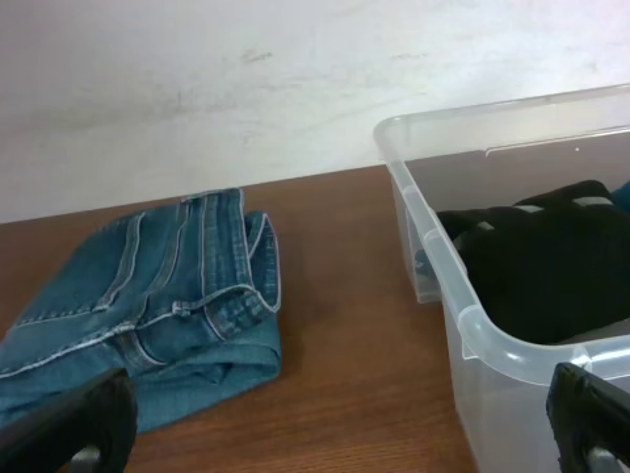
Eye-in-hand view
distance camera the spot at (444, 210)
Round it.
About 15 inches.
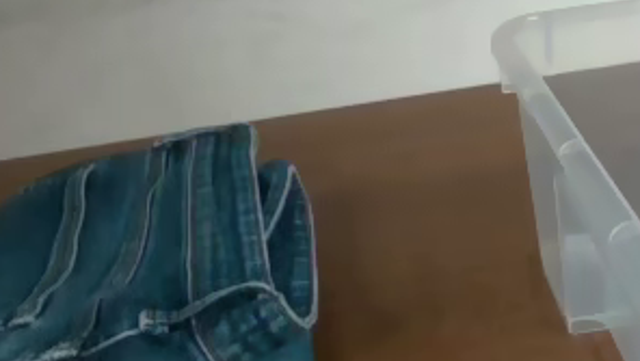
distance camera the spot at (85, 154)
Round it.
About 26 inches.
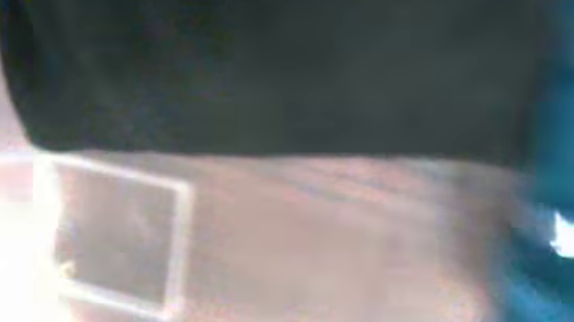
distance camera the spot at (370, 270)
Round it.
About 9 inches.
